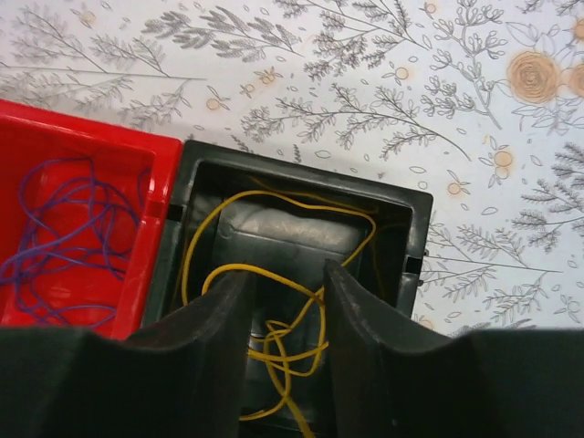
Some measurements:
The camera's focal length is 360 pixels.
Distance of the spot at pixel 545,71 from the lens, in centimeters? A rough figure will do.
26 cm
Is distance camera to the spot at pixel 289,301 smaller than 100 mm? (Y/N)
N
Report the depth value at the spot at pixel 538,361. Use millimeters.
33 mm
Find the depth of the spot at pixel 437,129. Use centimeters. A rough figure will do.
25 cm
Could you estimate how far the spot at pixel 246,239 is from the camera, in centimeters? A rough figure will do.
24 cm
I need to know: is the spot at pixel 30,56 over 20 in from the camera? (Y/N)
N
